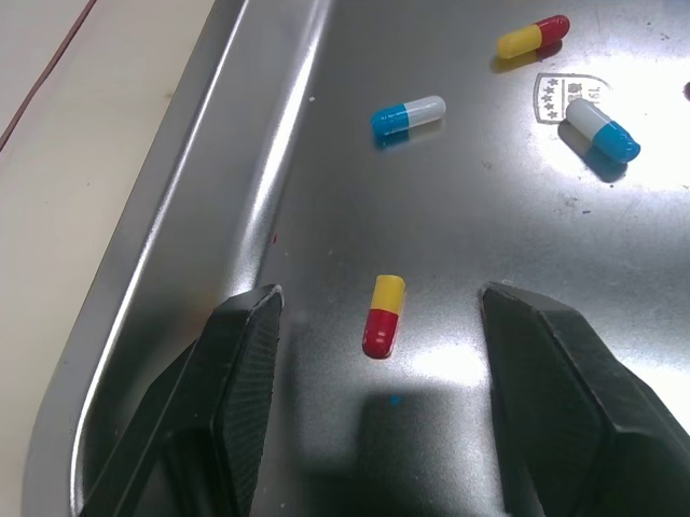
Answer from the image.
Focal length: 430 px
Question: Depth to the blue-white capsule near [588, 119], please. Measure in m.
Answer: 0.115 m.

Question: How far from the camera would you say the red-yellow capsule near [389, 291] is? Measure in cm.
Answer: 10.4 cm.

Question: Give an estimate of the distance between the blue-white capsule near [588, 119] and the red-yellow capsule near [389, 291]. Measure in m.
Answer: 0.073 m.

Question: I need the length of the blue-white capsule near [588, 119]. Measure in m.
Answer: 0.023 m.

